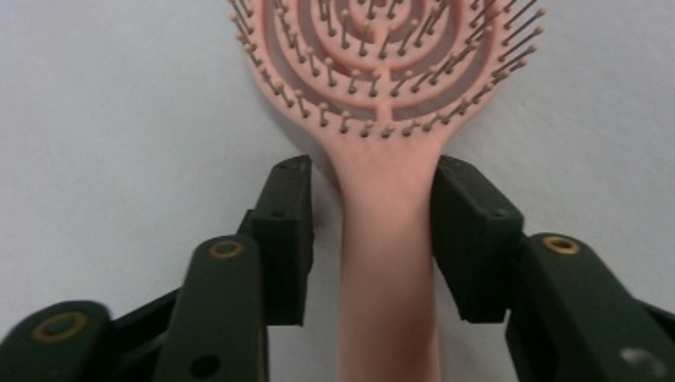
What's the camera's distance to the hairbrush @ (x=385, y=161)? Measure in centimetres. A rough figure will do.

9 centimetres

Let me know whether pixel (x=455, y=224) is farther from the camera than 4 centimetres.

yes

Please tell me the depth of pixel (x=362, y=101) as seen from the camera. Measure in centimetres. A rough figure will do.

10 centimetres

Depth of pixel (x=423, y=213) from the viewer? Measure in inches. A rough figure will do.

4 inches

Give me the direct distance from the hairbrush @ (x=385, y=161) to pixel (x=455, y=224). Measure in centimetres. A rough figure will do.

2 centimetres

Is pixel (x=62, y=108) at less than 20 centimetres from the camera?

yes

